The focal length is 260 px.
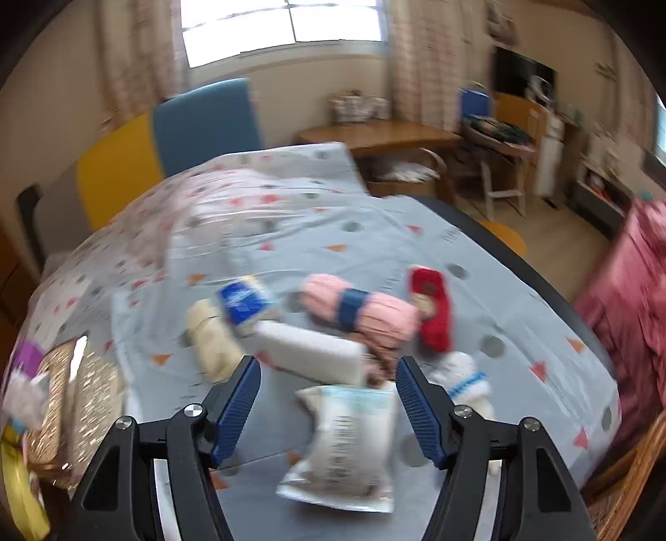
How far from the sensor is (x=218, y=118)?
679mm

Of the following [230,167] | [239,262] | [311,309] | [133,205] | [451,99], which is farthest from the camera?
[451,99]

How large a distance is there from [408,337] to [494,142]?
133.5 cm

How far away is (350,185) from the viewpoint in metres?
0.619

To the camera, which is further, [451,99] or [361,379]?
[451,99]

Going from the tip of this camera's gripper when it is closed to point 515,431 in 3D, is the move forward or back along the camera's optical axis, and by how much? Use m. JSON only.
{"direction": "back", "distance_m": 0.070}

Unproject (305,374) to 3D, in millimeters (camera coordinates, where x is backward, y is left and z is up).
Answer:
(-230, 20, -78)

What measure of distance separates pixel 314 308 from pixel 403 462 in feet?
0.576

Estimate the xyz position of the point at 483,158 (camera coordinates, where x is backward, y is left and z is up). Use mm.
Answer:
(-1101, -877, 747)

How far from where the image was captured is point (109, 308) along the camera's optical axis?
33.8 cm

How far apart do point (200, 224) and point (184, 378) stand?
266 mm

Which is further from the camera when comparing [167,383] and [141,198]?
[141,198]

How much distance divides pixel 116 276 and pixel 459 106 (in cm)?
173.7

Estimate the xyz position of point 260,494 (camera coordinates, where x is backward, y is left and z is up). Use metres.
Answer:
(-0.161, 0.056, -0.172)

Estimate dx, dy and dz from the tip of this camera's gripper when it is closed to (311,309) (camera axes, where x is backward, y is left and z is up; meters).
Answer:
(-0.144, 0.018, 0.017)

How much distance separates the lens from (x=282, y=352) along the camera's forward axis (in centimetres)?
22.2

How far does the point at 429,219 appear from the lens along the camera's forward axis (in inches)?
15.73

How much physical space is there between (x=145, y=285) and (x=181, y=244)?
11.2 centimetres

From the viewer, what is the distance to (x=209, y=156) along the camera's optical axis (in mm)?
727

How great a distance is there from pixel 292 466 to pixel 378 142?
32.91 inches

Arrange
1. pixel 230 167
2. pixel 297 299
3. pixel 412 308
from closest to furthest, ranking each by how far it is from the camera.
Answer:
pixel 412 308
pixel 297 299
pixel 230 167

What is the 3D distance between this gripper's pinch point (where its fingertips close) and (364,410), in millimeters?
71

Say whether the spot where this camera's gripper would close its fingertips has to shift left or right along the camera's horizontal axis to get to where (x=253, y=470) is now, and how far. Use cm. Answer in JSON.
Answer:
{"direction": "left", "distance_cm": 6.6}

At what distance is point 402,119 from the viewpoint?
104.0cm

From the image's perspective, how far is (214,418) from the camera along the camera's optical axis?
2.82 inches

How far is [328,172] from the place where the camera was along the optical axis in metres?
0.628

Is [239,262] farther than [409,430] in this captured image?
Yes
